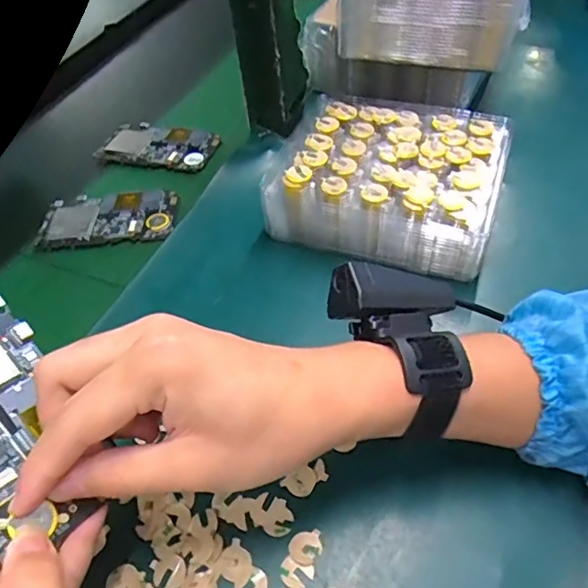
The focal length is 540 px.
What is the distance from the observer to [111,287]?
0.449 m

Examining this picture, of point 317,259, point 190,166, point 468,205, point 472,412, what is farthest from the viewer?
point 190,166

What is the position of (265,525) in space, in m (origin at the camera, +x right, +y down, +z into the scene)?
(-0.016, 0.130, 0.304)

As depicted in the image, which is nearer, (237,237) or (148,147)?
(237,237)

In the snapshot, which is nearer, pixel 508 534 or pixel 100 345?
pixel 100 345

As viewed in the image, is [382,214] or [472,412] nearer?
[472,412]

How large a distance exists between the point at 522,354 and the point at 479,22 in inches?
11.09

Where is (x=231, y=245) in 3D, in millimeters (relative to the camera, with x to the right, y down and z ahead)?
(-52, -41, 450)

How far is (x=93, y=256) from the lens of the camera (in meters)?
0.466

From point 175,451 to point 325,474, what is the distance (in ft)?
0.386

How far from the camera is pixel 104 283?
1.479 ft

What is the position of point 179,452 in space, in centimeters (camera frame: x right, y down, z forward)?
(-4.9, 6.8, 23.2)

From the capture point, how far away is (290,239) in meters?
0.436

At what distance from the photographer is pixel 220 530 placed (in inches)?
11.90

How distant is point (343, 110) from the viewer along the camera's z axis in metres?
0.464

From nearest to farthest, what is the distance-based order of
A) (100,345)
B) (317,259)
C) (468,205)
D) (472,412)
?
1. (100,345)
2. (472,412)
3. (468,205)
4. (317,259)

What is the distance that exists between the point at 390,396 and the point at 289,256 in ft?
0.666

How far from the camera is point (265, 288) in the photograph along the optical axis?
422mm

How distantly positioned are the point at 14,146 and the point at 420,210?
90.5 cm

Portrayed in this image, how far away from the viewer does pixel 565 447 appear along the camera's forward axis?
281 mm

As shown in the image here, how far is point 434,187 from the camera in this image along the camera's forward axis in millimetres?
396

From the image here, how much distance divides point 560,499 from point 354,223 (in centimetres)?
22.5

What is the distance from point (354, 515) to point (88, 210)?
1.182ft
